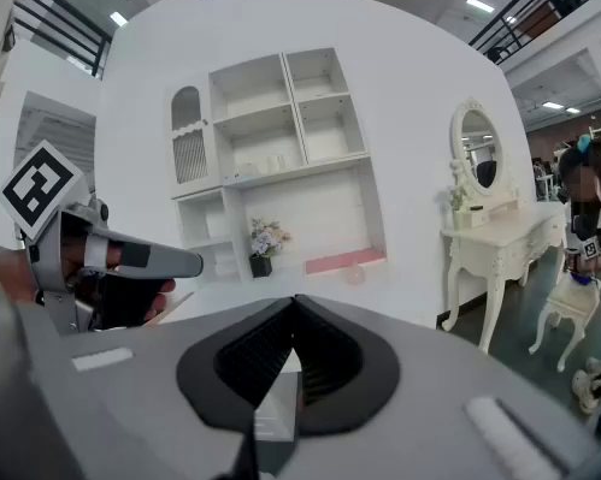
Can you tell if pixel (412, 294) is more than 200 mm away from the camera?
Answer: yes
More than 2000 mm between the camera and the small container at (354, 273)?
Answer: no
Measure how far pixel (295, 254) and the small container at (354, 273) are from each other. Tell me briefly.
Answer: Approximately 484 mm.
depth from camera for pixel (342, 211)
Tell me briefly.
Answer: I'd say 1072 mm.
Give me the depth of pixel (295, 254). Tell me briefly.
Answer: The camera is 1130 mm from pixel (295, 254).
Can you tell how far pixel (329, 131) is from the camera? Tell me briefly.
Answer: Depth: 970 mm.
